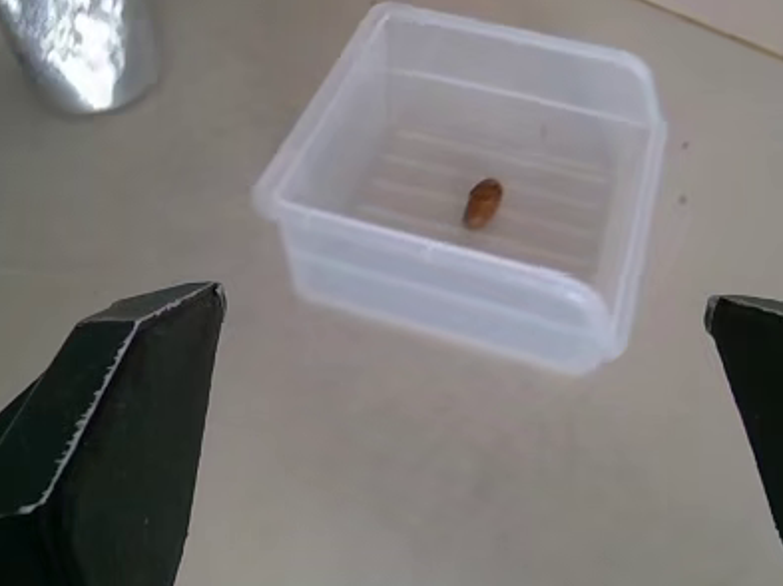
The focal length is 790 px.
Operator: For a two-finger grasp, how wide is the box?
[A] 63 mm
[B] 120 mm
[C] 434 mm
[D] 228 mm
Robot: [B]
